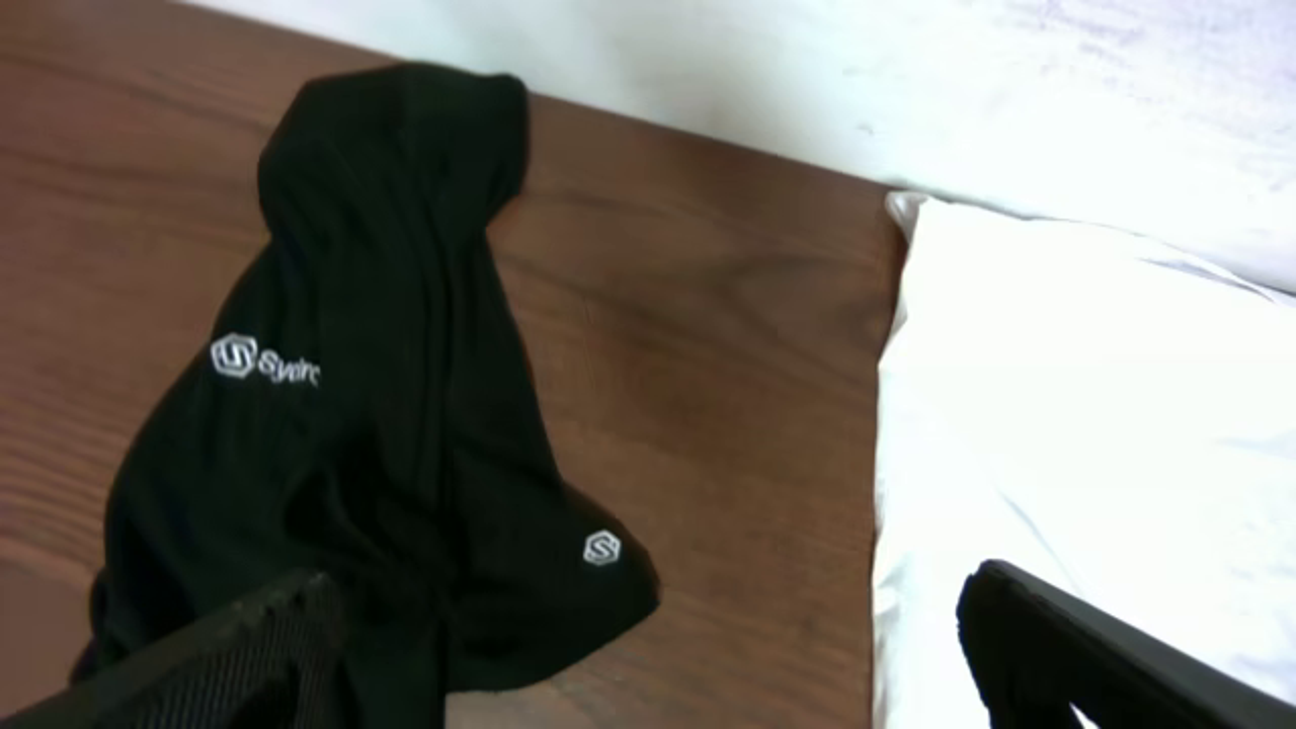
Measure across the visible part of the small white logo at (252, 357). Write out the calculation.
True size ≈ 5.8 cm
Edges: (212, 352), (318, 367)
Size in the image = sqrt((318 - 212)^2 + (367 - 352)^2) = 107 px
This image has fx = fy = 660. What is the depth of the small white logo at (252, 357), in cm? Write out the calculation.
Distance = focal length * true size / size in the image = 660 * 5.8 / 107 = 35.8 cm
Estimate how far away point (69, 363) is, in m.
0.359
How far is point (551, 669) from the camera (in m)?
0.321
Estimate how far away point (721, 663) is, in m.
0.335
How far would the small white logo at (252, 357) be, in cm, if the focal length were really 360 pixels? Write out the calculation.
Distance = focal length * true size / size in the image = 360 * 5.8 / 107 = 19.5 cm
